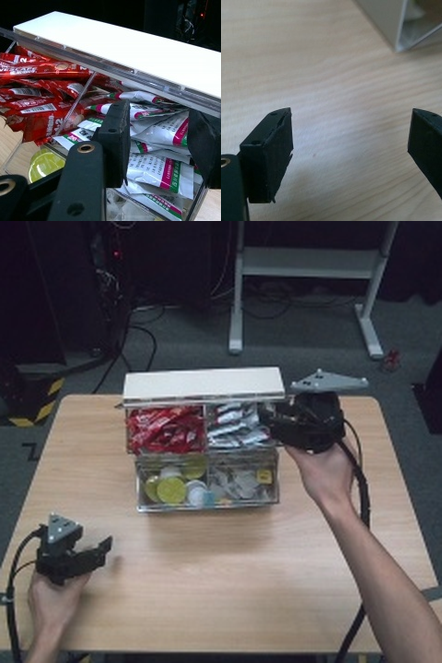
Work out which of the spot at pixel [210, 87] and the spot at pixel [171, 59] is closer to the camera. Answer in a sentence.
When the spot at pixel [210, 87] and the spot at pixel [171, 59] are compared by distance to the camera, the closer is the spot at pixel [210, 87].
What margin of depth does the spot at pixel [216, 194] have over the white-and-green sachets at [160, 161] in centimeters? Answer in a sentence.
Relative to the camera, the spot at pixel [216, 194] is deeper than the white-and-green sachets at [160, 161] by 15.2 cm.
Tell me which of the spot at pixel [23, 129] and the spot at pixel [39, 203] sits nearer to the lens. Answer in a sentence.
Checking the spot at pixel [23, 129] against the spot at pixel [39, 203], the one with less depth is the spot at pixel [39, 203].
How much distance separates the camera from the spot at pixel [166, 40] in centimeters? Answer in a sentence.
In this image, the depth of the spot at pixel [166, 40] is roughly 19.7 cm.
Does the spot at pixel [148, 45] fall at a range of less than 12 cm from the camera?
nope
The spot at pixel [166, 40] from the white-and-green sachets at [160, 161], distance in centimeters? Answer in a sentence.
The distance of the spot at pixel [166, 40] from the white-and-green sachets at [160, 161] is about 12.0 cm.
